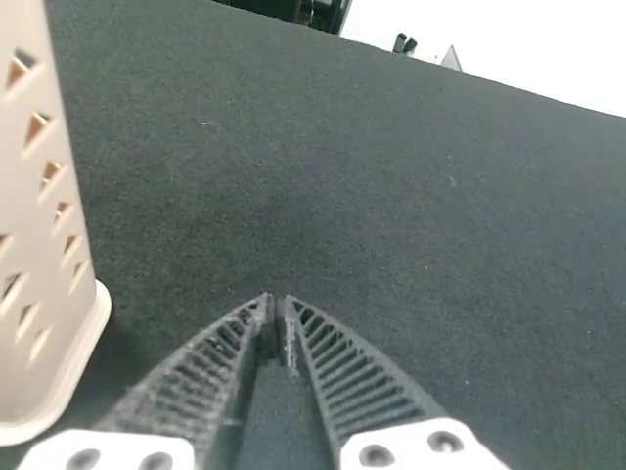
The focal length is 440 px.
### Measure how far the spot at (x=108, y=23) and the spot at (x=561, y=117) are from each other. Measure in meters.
Roughly 0.420 meters.

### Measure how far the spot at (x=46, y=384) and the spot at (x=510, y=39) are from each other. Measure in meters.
Roughly 1.395 meters.

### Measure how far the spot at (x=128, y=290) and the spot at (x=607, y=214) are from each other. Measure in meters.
Roughly 0.357 meters.

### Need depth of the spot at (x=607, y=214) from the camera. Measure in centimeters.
Roughly 35.5 centimeters.

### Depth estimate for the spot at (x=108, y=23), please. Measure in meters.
Roughly 0.349 meters.

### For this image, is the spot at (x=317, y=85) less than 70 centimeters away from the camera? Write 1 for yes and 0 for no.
1

